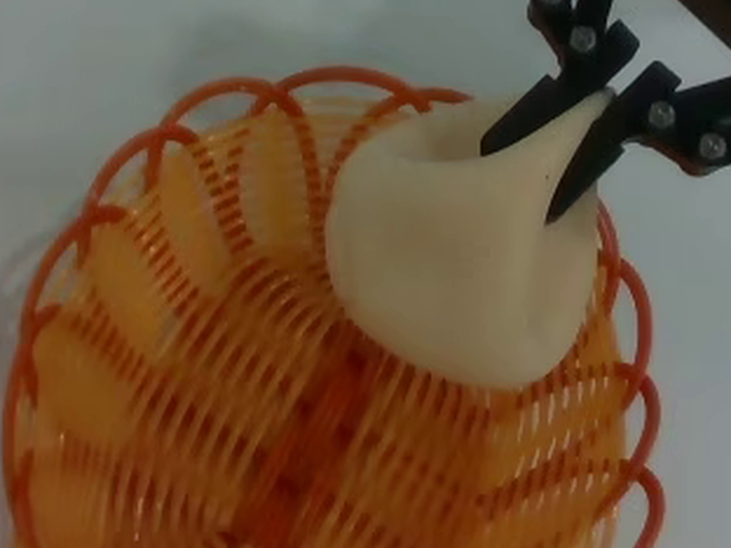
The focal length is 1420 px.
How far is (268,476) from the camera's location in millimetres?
310

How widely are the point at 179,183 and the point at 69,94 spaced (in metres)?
0.08

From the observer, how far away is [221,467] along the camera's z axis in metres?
0.31

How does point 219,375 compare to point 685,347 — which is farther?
point 685,347

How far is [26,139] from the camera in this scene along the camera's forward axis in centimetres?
36.1

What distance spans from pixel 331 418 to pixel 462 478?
3.2cm

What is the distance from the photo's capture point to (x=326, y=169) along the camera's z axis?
13.67 inches

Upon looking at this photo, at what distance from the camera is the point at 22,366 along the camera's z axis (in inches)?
10.32

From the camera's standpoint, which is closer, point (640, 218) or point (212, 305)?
point (212, 305)

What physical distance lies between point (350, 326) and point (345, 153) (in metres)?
0.04

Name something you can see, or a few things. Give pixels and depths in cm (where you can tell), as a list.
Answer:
- pastry (458, 270)
- basket (254, 528): 30.2 cm

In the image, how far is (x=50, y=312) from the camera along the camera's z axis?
0.905 feet

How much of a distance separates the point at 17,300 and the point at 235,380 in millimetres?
57

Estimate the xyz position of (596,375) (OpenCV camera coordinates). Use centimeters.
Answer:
(5.3, 2.4, 33.2)

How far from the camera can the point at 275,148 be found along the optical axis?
33.5 centimetres

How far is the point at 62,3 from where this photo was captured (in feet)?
1.29

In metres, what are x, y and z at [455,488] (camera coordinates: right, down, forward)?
(0.020, 0.048, 0.320)
